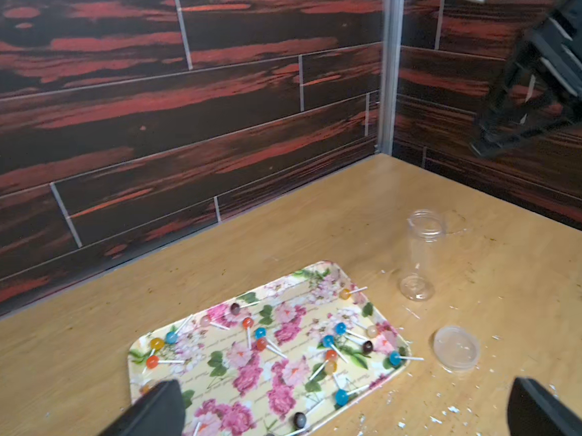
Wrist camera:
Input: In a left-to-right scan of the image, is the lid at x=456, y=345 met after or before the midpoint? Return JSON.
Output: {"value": "after"}
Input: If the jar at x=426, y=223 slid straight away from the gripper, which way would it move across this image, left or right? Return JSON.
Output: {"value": "right"}
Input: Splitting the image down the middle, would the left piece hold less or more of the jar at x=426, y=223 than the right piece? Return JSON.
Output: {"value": "less"}
